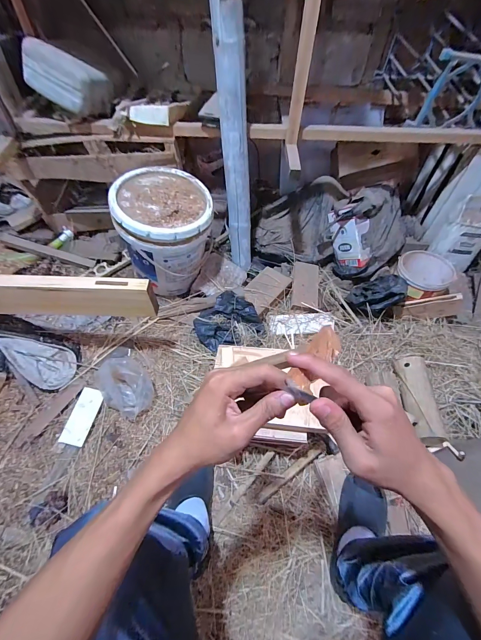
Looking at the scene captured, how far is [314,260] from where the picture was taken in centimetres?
112.1

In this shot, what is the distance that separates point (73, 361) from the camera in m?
0.870

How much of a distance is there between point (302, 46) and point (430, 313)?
33.09 inches

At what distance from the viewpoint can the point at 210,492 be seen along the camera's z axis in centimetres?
71.2

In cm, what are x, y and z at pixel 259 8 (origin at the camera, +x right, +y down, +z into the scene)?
(6.7, -107.1, 102.8)

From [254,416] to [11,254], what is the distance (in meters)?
1.240

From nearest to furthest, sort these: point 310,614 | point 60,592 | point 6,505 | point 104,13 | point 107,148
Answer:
point 60,592 < point 310,614 < point 6,505 < point 107,148 < point 104,13

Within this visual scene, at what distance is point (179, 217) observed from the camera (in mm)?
846

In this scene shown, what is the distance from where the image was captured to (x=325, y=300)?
3.590 feet

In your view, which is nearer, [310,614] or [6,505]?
[310,614]

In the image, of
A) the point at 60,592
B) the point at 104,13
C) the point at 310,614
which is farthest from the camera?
the point at 104,13

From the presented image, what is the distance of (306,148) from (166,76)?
0.637 m

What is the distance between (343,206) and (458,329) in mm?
577

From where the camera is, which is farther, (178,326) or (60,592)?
(178,326)

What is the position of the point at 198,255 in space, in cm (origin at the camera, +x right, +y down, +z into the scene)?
(-14.1, -21.8, 98.8)

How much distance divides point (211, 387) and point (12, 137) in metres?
1.086

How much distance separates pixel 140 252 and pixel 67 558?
75.9 cm

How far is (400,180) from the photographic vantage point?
1.193 metres

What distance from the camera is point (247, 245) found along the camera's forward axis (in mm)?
1067

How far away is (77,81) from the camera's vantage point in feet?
2.581

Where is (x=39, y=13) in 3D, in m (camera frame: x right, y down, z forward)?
(-0.672, -1.029, 1.020)

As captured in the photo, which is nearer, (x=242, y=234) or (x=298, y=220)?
(x=242, y=234)

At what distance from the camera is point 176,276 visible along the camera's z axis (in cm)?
99.0
